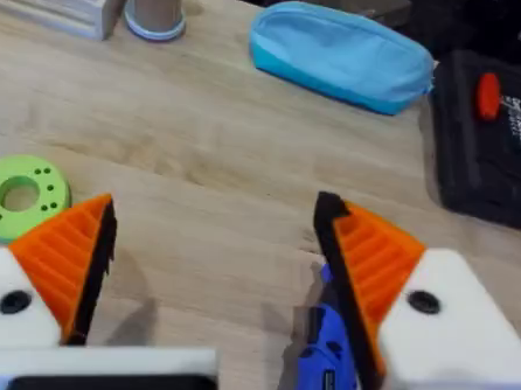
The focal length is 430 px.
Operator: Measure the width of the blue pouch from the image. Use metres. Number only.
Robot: 0.104
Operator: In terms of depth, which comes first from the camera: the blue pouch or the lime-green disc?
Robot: lime-green disc
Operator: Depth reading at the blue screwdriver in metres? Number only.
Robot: 0.387
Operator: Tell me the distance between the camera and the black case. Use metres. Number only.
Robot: 0.516
